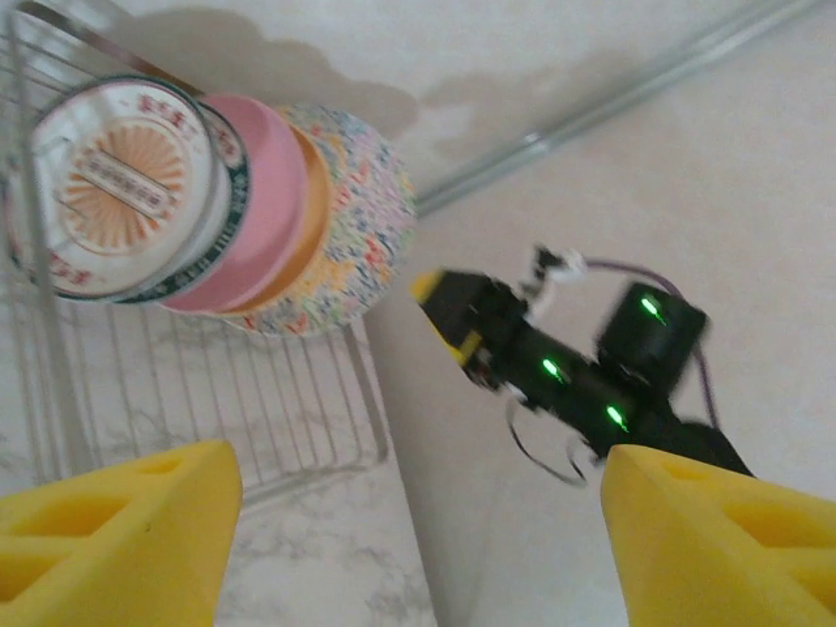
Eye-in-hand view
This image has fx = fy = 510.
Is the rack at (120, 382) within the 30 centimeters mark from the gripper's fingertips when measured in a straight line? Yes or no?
no
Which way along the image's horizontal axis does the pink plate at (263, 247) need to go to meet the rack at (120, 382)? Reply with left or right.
left
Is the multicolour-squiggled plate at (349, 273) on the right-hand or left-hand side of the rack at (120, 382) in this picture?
right
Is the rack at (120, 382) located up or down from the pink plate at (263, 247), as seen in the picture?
down
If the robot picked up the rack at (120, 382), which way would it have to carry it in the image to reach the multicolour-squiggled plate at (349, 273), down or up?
up
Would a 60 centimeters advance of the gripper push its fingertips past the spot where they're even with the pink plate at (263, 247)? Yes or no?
yes
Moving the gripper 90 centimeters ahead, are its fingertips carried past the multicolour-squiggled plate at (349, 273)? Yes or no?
yes
